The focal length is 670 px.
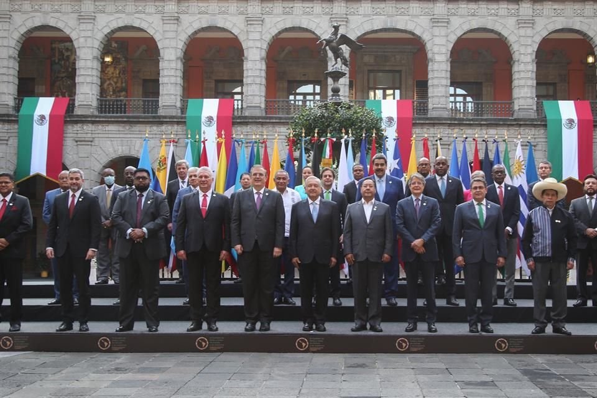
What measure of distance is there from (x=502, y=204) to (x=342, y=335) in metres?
3.28

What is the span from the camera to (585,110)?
2536cm

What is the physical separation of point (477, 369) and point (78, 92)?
22.8m

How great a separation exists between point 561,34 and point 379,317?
2428 centimetres

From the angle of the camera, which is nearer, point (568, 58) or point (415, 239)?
point (415, 239)

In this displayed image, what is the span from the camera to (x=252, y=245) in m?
8.22

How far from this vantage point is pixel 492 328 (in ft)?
27.0

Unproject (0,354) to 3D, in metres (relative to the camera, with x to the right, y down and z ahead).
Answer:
(-3.51, 1.83, 7.85)

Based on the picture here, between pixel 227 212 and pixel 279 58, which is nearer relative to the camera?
pixel 227 212

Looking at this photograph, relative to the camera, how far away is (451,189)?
9523 millimetres

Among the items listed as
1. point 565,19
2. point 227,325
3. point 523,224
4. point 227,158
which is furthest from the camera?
point 565,19

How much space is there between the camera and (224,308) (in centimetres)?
915

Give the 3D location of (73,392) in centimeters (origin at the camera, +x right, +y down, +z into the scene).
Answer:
(-204, 176, 604)

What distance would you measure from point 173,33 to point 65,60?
597cm

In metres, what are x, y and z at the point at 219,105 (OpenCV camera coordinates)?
(-3.09, -3.65, 26.03)

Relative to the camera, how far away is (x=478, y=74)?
1156 inches

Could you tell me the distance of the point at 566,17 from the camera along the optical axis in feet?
86.8

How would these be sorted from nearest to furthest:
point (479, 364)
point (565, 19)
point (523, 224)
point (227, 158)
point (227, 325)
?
point (479, 364) < point (227, 325) < point (523, 224) < point (227, 158) < point (565, 19)

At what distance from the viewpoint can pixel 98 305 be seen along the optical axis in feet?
30.7

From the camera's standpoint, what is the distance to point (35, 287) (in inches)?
426

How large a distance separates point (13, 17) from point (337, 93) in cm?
1868

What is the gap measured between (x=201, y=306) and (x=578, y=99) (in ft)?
82.0

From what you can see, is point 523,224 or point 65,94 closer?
point 523,224
